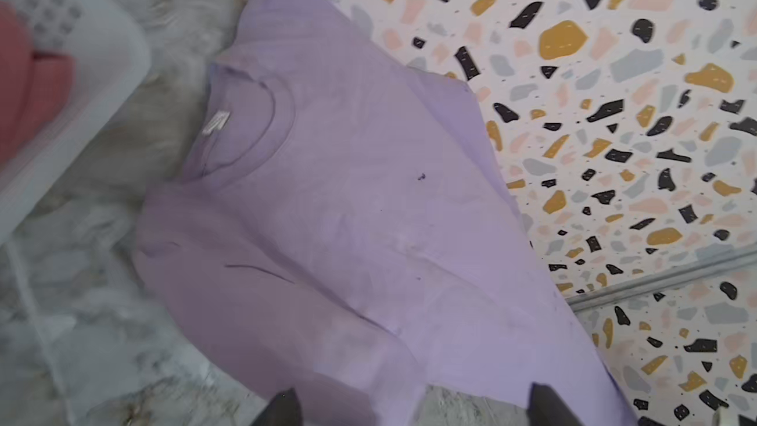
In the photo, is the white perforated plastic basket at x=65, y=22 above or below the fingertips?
above
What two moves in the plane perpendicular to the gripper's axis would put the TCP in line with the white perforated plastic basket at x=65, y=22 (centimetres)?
left 24.2 cm, up 6.3 cm
